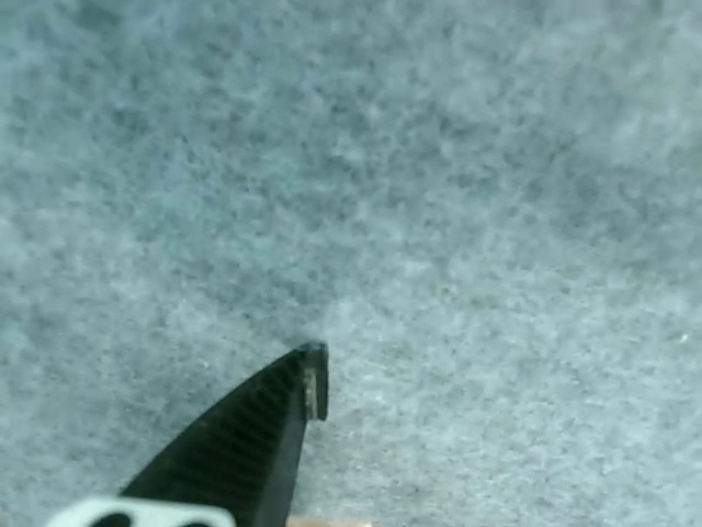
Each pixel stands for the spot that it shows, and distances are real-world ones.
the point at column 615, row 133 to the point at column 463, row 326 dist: 2 in
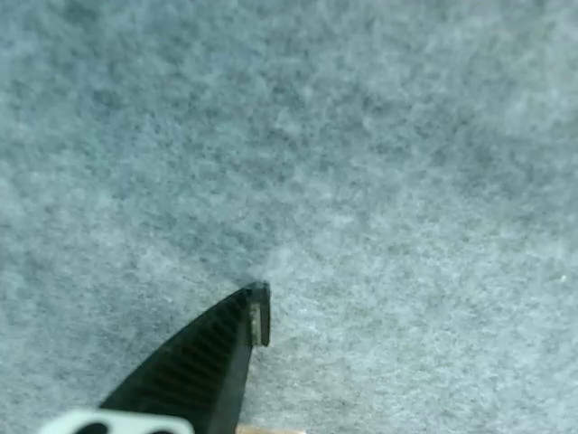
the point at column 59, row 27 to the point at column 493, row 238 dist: 5 in
